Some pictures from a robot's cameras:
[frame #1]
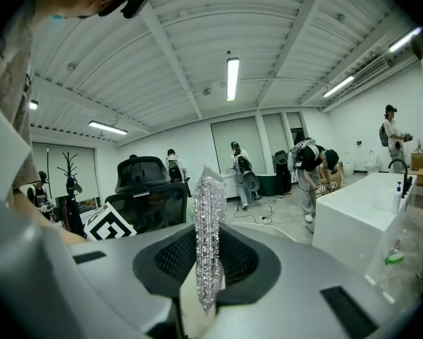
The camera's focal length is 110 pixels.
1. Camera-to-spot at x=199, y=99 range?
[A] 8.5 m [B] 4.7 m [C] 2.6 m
[C] 2.6 m
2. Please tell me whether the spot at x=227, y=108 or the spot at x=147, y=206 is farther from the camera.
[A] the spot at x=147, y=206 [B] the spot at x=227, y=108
[B] the spot at x=227, y=108
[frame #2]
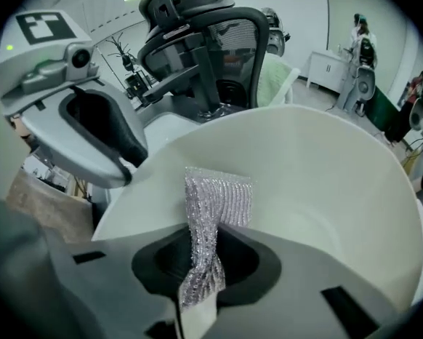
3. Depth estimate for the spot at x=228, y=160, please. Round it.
0.1 m
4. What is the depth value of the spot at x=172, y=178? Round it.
0.1 m
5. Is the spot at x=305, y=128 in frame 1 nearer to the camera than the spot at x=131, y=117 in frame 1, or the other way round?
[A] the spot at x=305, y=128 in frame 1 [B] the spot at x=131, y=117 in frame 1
[B] the spot at x=131, y=117 in frame 1
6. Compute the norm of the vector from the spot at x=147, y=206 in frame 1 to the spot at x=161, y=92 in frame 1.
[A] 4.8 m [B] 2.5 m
[B] 2.5 m
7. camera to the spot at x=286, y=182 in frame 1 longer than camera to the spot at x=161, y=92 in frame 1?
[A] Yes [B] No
[A] Yes
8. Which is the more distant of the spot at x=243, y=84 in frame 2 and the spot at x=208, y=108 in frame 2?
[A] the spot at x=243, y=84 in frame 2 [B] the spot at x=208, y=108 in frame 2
[A] the spot at x=243, y=84 in frame 2
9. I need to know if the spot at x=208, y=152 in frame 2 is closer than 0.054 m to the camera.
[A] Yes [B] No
[B] No
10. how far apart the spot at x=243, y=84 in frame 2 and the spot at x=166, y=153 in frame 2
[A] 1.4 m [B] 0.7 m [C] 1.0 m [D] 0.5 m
[D] 0.5 m
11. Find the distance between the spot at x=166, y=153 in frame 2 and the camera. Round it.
0.1 m
